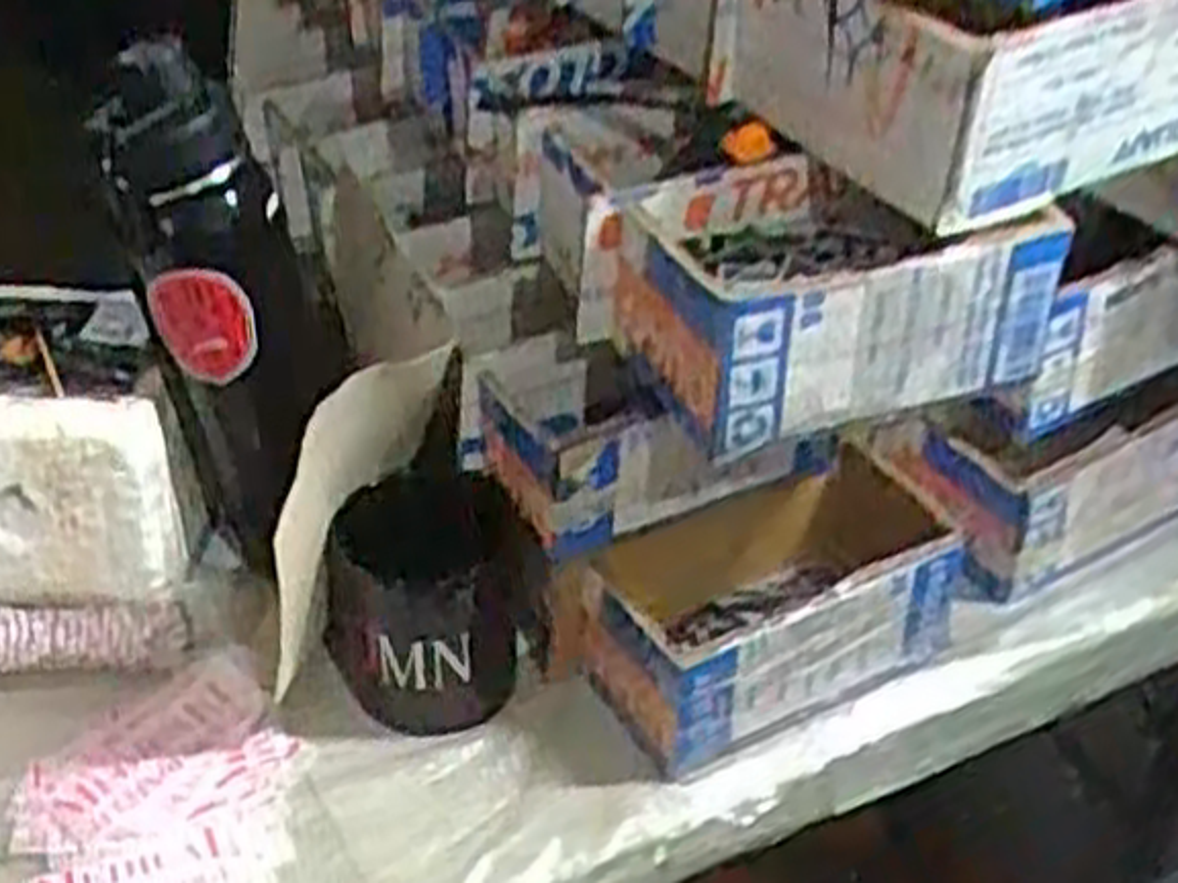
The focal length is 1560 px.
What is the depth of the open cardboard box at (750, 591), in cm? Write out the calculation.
Edge pixels: (595, 688), (941, 523)
True size: about 17.7 cm
Apparent size = sqrt((941 - 595)^2 + (688 - 523)^2) = 383 px
Distance from the camera = focal length * true size / apparent size = 1560 * 17.7 / 383 = 72.1 cm
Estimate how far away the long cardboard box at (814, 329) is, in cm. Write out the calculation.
Edge pixels: (616, 342), (1073, 220)
True size: about 19.0 cm
Apparent size = sqrt((1073 - 616)^2 + (342 - 220)^2) = 473 px
Distance from the camera = focal length * true size / apparent size = 1560 * 19.0 / 473 = 62.7 cm
